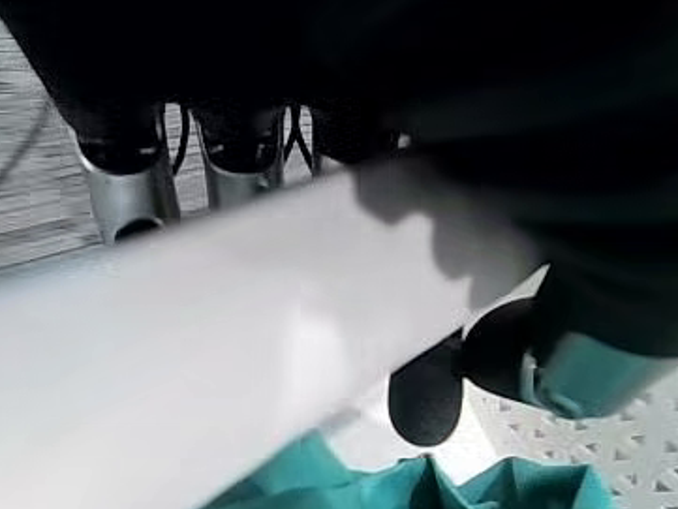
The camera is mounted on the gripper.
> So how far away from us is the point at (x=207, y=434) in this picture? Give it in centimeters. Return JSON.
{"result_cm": 6.5}
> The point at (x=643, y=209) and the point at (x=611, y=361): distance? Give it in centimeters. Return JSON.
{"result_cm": 4.2}
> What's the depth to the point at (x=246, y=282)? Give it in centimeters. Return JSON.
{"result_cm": 6.9}
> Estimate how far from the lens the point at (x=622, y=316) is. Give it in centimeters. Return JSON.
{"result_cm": 8.7}
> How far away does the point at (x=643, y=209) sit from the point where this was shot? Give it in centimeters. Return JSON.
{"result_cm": 6.5}
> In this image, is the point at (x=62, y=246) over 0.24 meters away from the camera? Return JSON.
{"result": true}
